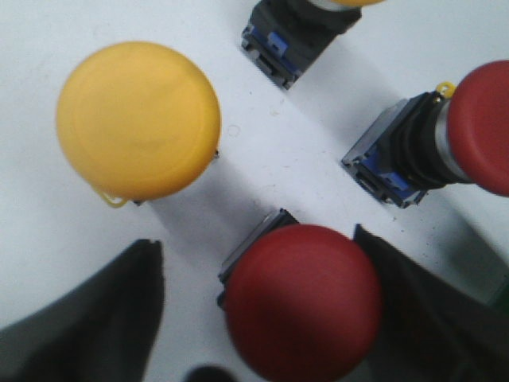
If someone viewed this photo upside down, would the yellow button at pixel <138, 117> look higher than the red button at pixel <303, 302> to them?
no
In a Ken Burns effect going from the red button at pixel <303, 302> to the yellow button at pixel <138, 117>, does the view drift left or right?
left
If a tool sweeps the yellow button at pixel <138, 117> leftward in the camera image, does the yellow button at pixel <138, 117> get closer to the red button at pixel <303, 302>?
no
